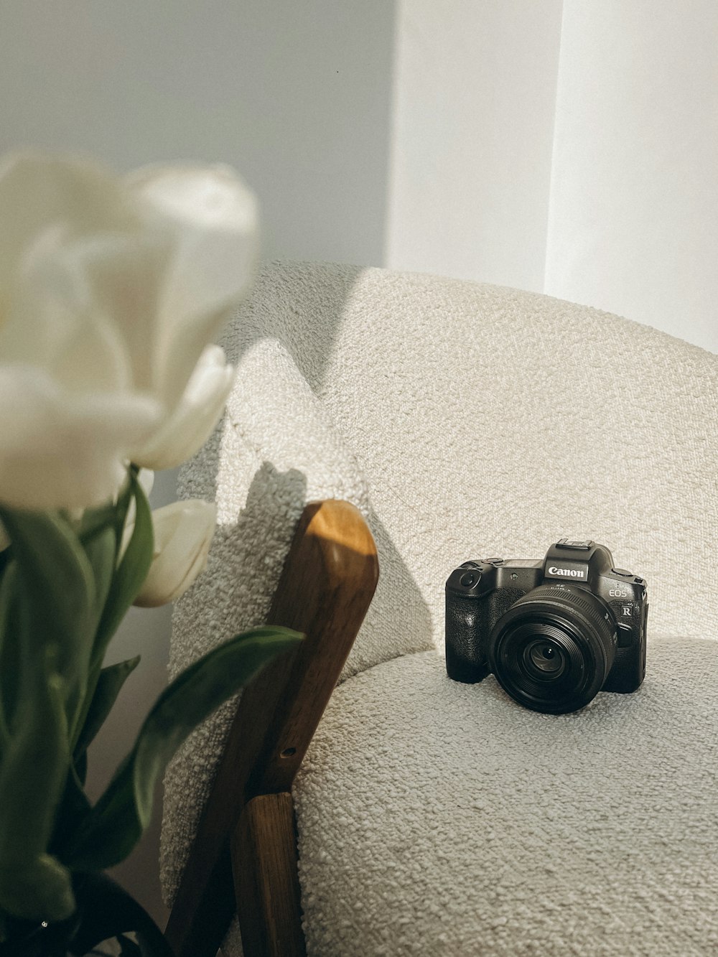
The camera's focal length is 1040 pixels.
### Depth-wise, the camera lens located at (553, 648) or the green leaf located at (165, 741): which comes first?
A) the camera lens
B) the green leaf
B

### How far are the green leaf located at (165, 741) and the camera lens located at (553, 648) from each other?
A) 0.331m
B) 1.263m
C) 0.647m
A

### I'd like the distance from the camera to the camera grip.
A) 0.707m
B) 2.532m
C) 1.338m
A

### Please report how much more distance separates the camera from the lens focus ring located at (579, 604) than from the spot at (684, 810).
A) 0.061m
B) 0.040m
C) 0.092m
D) 0.138m
D

### Identify the one closer to the camera: the spot at (281, 705) or the black mirrorless camera located at (548, 625).
A) the spot at (281, 705)
B) the black mirrorless camera located at (548, 625)
A

### I want the depth gap: how far behind the spot at (88, 199) is the spot at (296, 787)?
A) 1.735m
B) 0.496m
C) 0.928m
D) 0.265m
D

### Between the black mirrorless camera located at (548, 625) and the camera grip located at (464, 638), how far is it?
A) 0.061m
B) 0.029m
A

